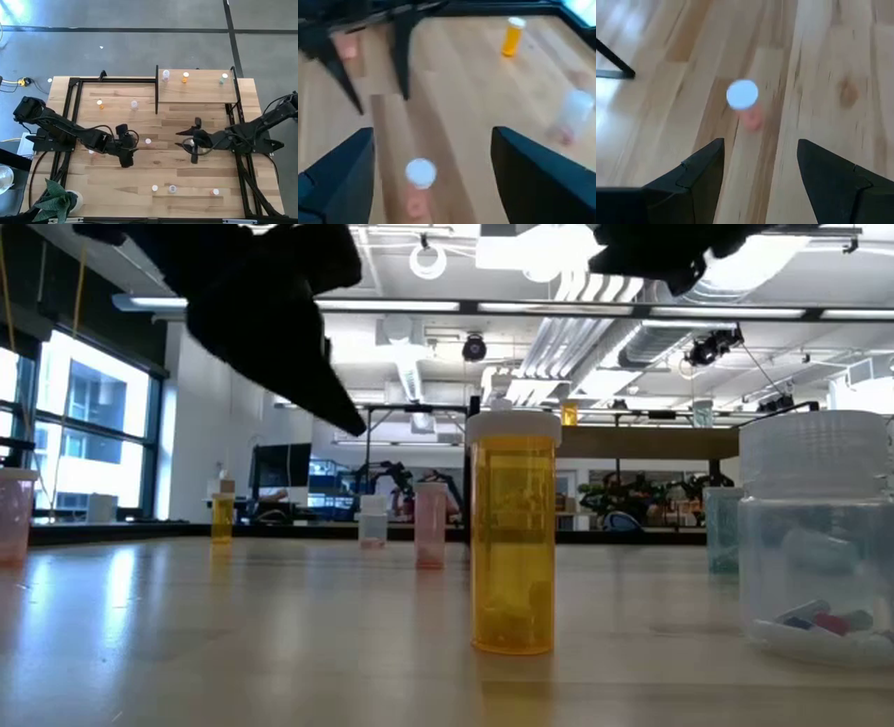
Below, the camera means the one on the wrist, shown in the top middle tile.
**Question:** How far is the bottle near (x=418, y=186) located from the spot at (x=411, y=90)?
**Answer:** 0.204 m

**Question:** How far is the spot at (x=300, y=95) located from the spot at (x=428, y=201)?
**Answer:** 0.221 m

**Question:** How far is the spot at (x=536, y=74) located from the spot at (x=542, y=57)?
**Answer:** 0.052 m

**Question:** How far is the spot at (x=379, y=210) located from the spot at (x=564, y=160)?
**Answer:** 0.282 m

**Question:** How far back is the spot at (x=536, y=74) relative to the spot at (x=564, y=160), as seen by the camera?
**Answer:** 0.467 m

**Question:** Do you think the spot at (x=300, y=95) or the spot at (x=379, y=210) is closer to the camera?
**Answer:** The spot at (x=379, y=210)

